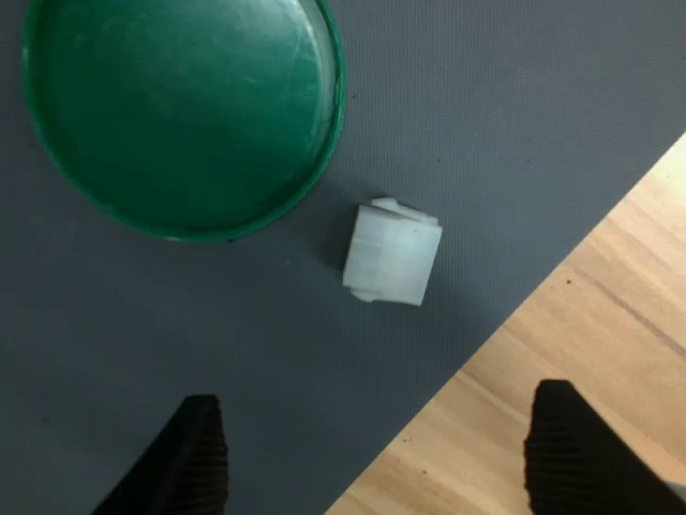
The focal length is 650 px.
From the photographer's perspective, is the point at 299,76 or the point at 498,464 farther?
the point at 498,464

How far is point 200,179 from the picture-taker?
19.3 cm

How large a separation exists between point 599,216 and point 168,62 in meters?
0.132

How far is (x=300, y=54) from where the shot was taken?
0.601ft

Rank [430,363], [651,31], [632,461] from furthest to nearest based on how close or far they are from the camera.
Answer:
[430,363], [651,31], [632,461]

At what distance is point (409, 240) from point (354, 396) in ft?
0.199

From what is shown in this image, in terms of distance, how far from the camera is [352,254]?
0.189 metres

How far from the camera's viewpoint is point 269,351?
0.694 ft

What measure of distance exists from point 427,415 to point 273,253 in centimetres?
7.5

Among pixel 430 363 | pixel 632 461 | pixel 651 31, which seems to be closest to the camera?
pixel 632 461

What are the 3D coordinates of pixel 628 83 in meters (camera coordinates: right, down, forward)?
(0.079, -0.048, 0.184)

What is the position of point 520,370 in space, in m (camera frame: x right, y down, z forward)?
(0.057, 0.037, 0.212)

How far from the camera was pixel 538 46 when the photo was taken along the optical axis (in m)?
0.182

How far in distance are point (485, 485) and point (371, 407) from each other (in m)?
0.050

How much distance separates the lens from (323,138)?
18.9 cm

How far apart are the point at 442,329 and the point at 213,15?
0.377 feet

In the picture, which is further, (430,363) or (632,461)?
(430,363)

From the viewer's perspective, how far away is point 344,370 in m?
0.213

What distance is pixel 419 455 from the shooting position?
0.223 m

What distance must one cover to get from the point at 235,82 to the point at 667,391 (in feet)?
0.548

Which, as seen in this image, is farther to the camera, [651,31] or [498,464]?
[498,464]

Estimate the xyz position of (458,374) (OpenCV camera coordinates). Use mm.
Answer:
(37, 39, 213)

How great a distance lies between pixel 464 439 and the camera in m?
0.221
